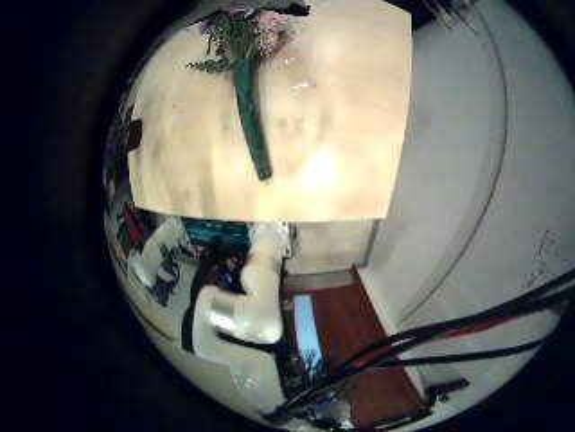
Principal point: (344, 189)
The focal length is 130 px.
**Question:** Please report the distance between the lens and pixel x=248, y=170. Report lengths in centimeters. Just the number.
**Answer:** 28.4

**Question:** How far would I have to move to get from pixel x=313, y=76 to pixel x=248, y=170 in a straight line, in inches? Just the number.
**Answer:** 10.6

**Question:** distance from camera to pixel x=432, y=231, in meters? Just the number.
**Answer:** 0.715

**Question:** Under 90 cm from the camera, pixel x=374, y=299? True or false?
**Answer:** False

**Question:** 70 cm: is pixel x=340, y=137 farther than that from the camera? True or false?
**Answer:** False

